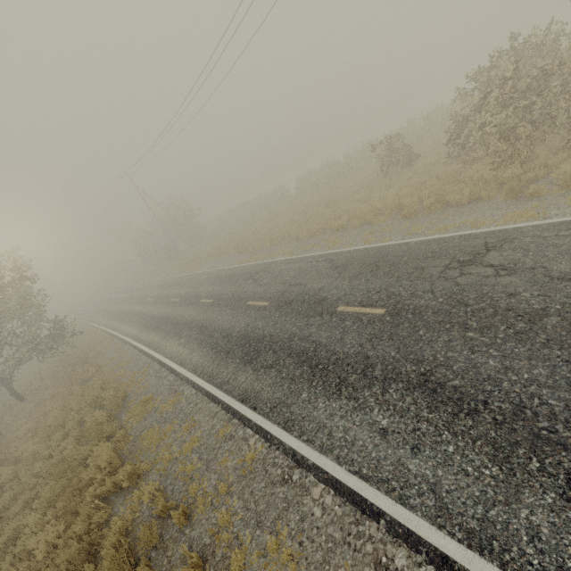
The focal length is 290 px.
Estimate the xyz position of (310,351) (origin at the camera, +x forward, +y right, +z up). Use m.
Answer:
(7.28, 0.65, -1.69)

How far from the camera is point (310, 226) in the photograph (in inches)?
657

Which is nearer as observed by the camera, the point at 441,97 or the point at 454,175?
the point at 454,175

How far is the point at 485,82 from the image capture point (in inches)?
440

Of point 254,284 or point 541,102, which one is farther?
point 254,284

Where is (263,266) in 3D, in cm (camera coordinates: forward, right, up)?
(1543, -118, 104)

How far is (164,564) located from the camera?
5016mm

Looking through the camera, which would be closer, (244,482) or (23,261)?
(244,482)

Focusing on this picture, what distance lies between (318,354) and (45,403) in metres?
16.9

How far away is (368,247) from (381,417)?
7039 millimetres

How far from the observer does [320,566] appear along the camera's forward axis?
387cm

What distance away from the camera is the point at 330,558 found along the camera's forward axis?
3885mm

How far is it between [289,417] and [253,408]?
3.89ft

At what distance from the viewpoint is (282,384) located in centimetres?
691

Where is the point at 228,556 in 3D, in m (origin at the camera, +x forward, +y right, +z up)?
(4.57, -0.91, -4.34)

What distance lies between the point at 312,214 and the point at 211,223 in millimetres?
31086

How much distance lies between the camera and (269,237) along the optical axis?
19.3 m

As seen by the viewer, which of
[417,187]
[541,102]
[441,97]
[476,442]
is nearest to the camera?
[476,442]

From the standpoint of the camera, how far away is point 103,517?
662 cm

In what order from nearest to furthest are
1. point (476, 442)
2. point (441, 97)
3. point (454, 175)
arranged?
point (476, 442)
point (454, 175)
point (441, 97)

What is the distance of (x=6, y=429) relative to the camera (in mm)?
15680

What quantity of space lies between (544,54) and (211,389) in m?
16.1
